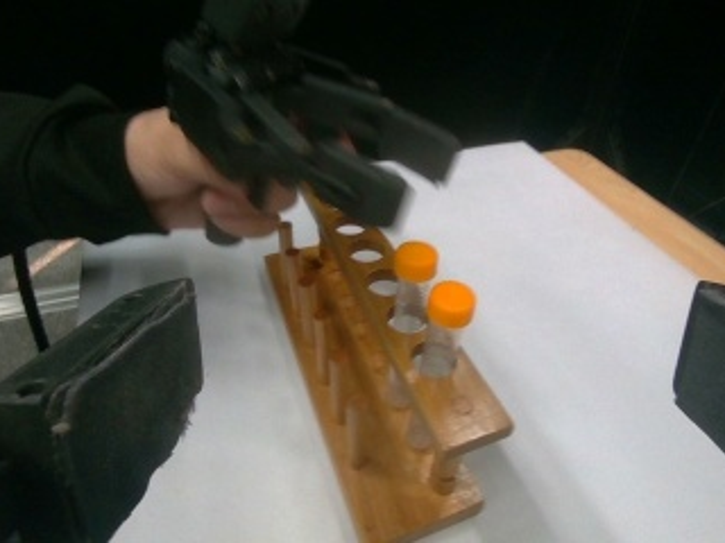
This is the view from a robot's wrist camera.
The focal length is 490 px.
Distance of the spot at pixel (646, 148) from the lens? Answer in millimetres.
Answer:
Its depth is about 1410 mm.
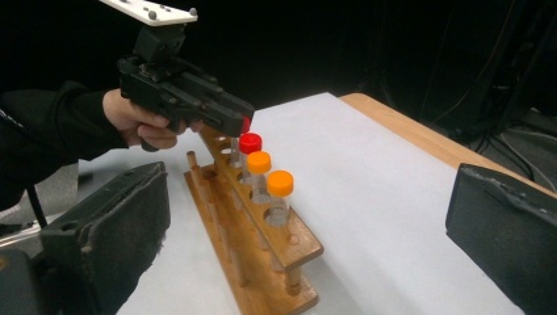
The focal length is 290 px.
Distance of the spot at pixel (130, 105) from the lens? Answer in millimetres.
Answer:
Its depth is about 294 mm.
